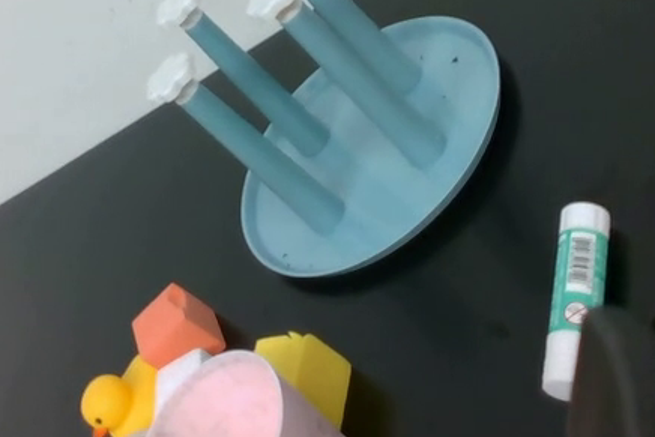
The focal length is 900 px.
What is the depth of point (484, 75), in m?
0.46
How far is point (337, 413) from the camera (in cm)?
39.0
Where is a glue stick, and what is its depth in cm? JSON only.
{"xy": [576, 296], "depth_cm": 33.8}
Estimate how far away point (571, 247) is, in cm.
35.3
